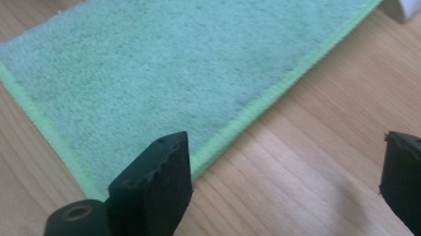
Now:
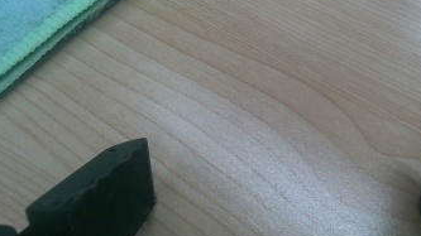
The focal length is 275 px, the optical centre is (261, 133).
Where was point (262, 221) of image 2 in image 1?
out of view
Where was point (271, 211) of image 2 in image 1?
out of view
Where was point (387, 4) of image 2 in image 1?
out of view
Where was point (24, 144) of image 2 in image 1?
out of view
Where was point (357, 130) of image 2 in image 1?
out of view
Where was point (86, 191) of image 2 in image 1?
on the gripper
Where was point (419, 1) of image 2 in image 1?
out of view
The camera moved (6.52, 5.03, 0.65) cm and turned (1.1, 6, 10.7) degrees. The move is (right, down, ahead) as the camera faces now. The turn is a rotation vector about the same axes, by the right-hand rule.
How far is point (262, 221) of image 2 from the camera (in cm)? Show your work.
In image 1: out of view, so can't triangulate
Depth by eye ≈ 9.2 cm
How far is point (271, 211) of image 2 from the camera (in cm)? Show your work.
In image 1: out of view, so can't triangulate
Depth by eye ≈ 9.4 cm
